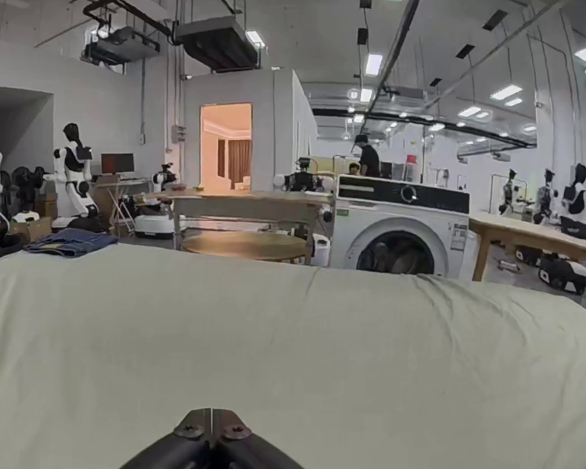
Query: What's the distance from my viewpoint to the spot at pixel (112, 303)? Round it.
Result: About 0.50 m.
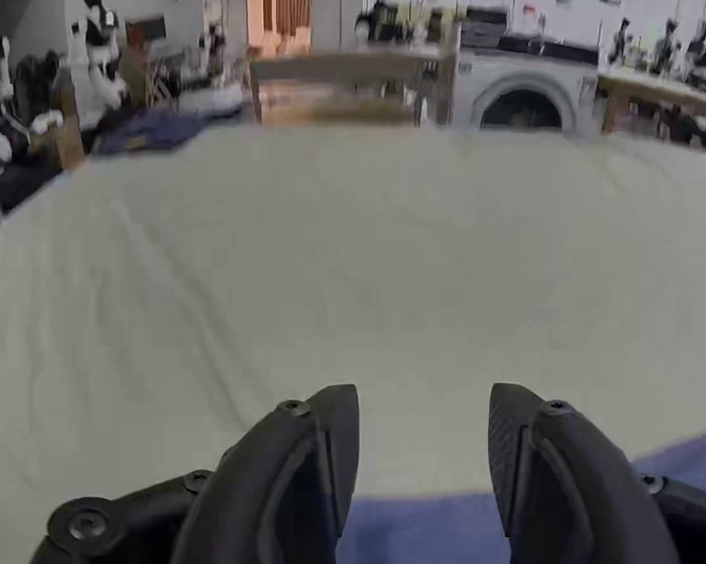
Query: What's the distance from my viewpoint to the spot at pixel (573, 332)? Round it.
Result: About 0.32 m.
